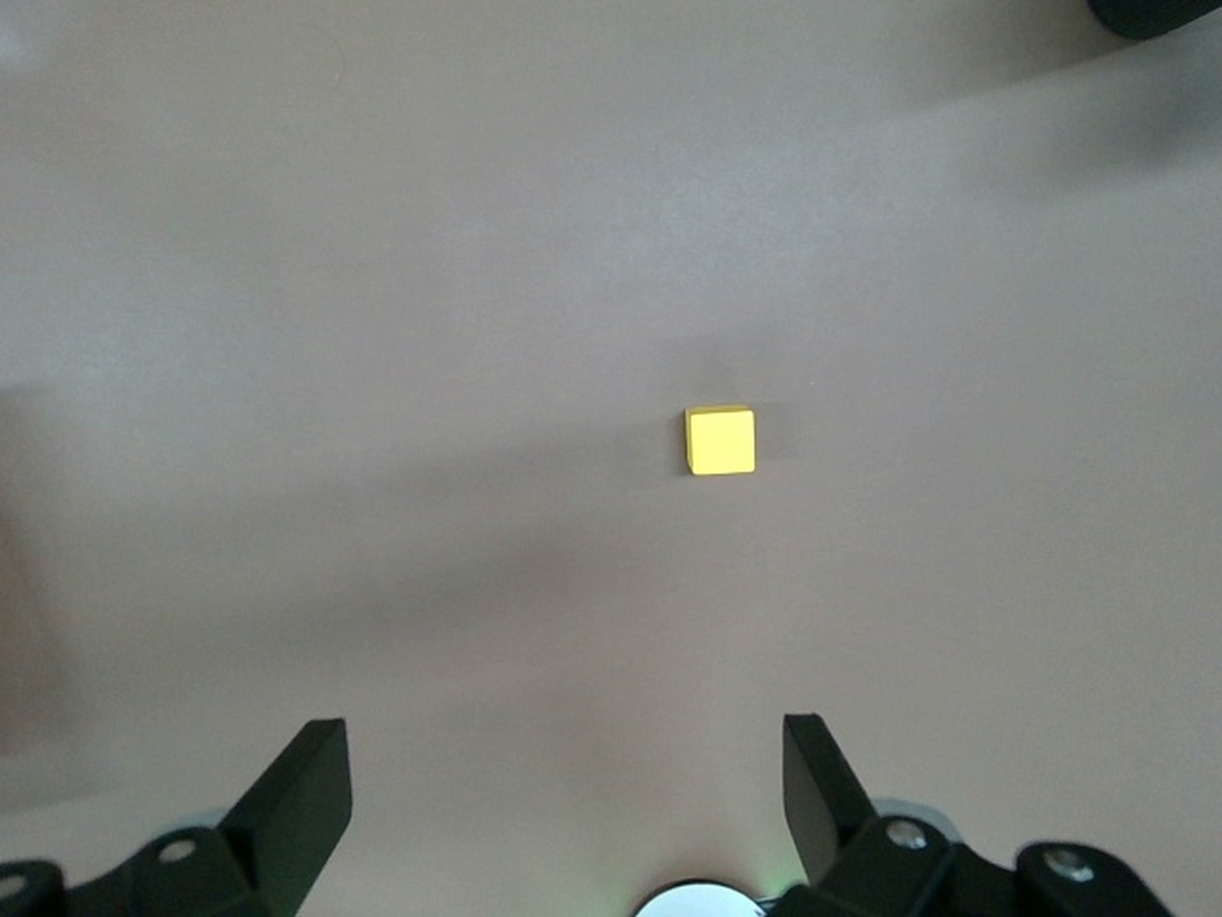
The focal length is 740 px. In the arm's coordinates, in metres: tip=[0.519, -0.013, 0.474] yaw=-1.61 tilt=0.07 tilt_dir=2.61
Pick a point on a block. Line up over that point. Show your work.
Block: pixel (720, 440)
Where the gripper would land: (616, 432)
Gap right in the image ≈ 0.084 m
Gap up in the image ≈ -0.001 m
Image right, in the arm's axes = (cos(yaw), sin(yaw)) = (cos(-1.61), sin(-1.61)) = (-0.039, -0.999)
Image up, in the arm's axes = (-sin(yaw), cos(yaw)) = (0.999, -0.039)
Move = gap right × image right + gap up × image up = 0.084 × (-0.039, -0.999) + (-0.001) × (0.999, -0.039) = (-0.004, -0.084) m
Goal = tip + move = (0.519, -0.013) + (-0.004, -0.084) = (0.515, -0.097) m
Length of the move = √((-0.004)² + (-0.084)²) = 0.084 m
Already lined up (within 0.02 m)? 0.084 ≥ 0.02, so no
